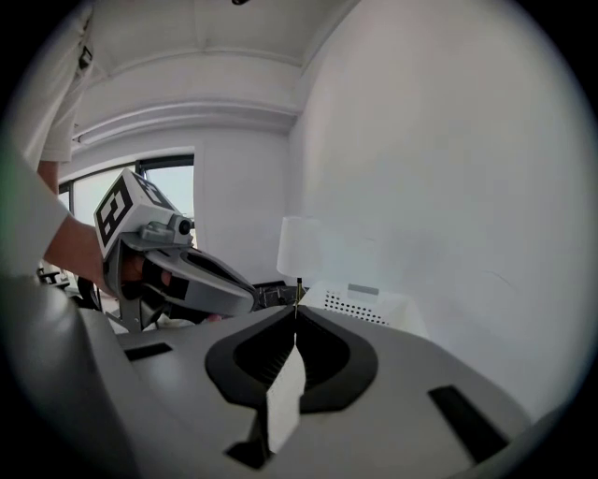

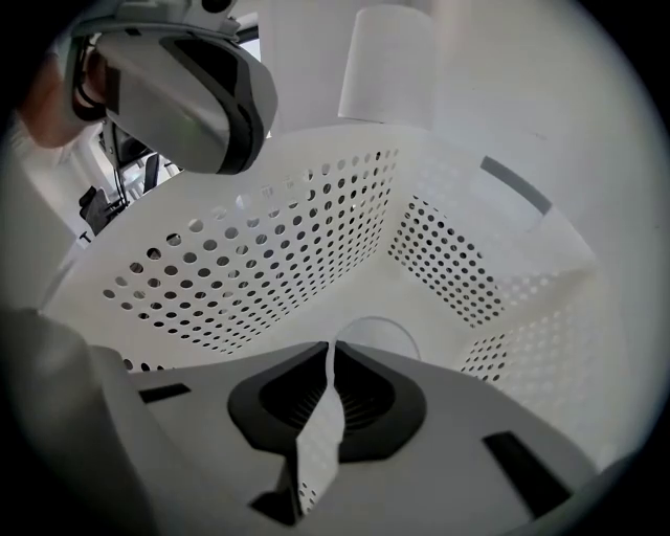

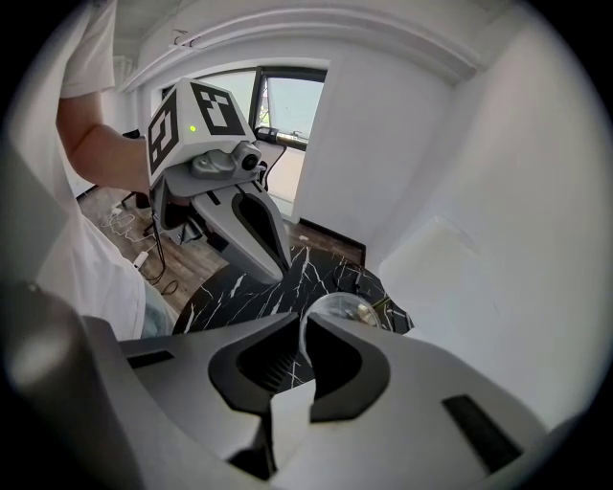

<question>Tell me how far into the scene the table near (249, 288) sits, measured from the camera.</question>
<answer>Close to 0.437 m.</answer>
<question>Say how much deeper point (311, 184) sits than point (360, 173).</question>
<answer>0.265 m, approximately.</answer>
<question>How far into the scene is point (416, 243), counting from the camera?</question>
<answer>Roughly 0.243 m.</answer>
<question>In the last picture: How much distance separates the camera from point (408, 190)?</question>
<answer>The camera is 1.173 m from point (408, 190).</answer>
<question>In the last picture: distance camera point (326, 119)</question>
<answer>The camera is 1.130 m from point (326, 119).</answer>
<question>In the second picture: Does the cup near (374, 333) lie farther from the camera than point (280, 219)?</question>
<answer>yes</answer>
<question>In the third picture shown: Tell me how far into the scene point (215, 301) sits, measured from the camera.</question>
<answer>0.374 m.</answer>
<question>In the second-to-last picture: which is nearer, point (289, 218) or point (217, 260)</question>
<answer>Point (217, 260).</answer>
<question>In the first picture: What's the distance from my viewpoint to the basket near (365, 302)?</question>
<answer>Around 0.343 m.</answer>
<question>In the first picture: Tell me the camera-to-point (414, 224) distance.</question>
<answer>That's 0.374 m.</answer>
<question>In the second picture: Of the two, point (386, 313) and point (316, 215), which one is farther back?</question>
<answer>I think point (386, 313).</answer>
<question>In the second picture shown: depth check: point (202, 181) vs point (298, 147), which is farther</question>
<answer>Point (298, 147).</answer>
